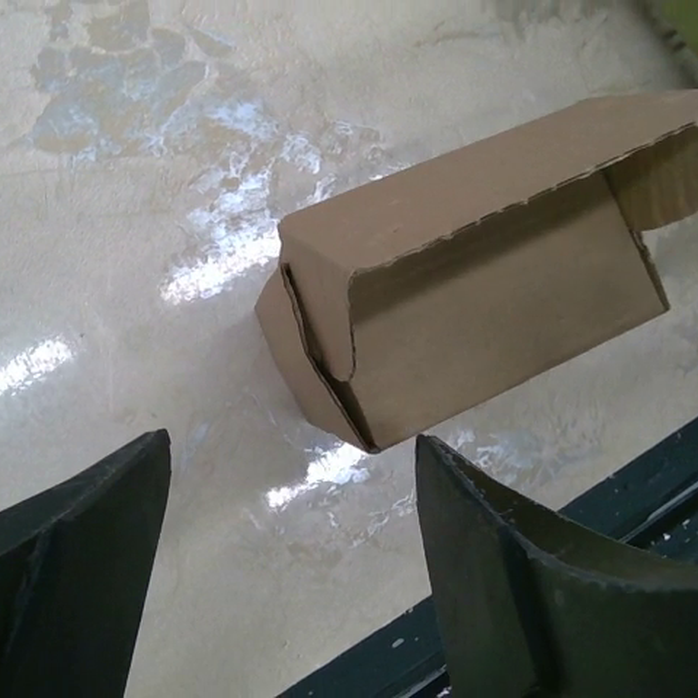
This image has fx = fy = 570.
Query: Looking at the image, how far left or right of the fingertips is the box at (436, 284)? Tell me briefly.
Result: Approximately 0.042 metres to the right.
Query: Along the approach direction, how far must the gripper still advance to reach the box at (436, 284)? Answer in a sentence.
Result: It's 0.044 metres.
